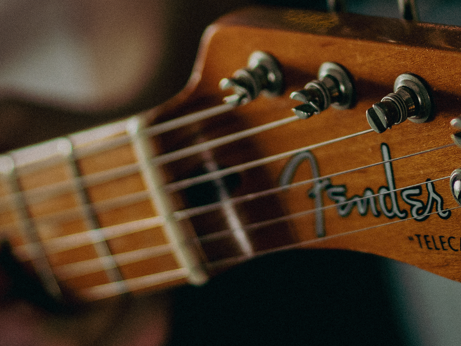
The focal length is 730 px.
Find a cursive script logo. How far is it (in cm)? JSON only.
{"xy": [368, 194], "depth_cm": 17.5}
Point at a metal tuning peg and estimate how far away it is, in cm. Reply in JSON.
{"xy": [402, 104], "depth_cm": 15.1}
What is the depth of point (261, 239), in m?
0.207
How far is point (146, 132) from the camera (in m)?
0.214
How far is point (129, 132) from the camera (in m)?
0.219
